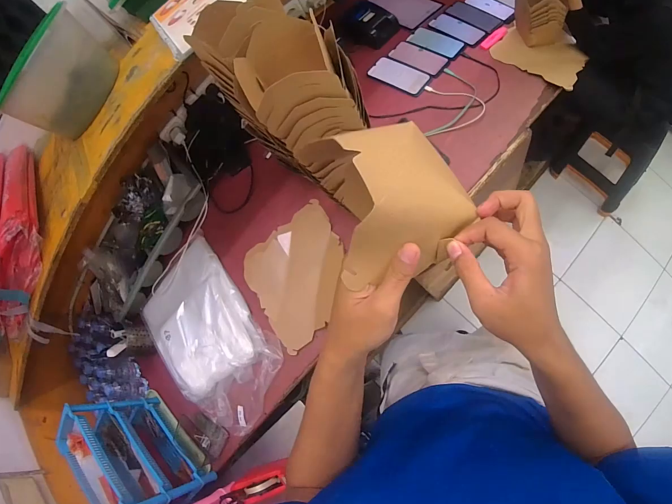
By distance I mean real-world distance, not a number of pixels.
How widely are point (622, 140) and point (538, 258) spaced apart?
0.939 metres

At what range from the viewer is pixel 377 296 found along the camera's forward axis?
0.911 feet

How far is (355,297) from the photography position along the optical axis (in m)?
0.286

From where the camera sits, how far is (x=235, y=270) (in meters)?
0.834

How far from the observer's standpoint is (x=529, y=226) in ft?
0.829

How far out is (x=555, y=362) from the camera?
0.793 feet

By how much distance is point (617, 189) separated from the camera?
3.298 ft

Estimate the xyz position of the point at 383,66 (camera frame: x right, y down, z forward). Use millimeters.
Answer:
(108, -490, 819)

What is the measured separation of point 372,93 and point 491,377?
0.714 m

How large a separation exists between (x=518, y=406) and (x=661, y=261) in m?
1.360

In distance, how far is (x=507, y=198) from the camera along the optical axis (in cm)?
26.7

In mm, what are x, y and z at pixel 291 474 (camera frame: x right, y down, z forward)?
(-69, 272, 366)

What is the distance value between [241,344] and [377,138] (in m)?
0.619

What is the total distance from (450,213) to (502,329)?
0.107m

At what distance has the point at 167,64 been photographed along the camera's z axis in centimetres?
48.3

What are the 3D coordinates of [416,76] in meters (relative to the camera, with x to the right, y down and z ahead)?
(0.186, -0.442, 0.779)

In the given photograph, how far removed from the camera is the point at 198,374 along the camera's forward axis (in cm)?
79.2

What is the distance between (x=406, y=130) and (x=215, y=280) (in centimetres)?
64.0
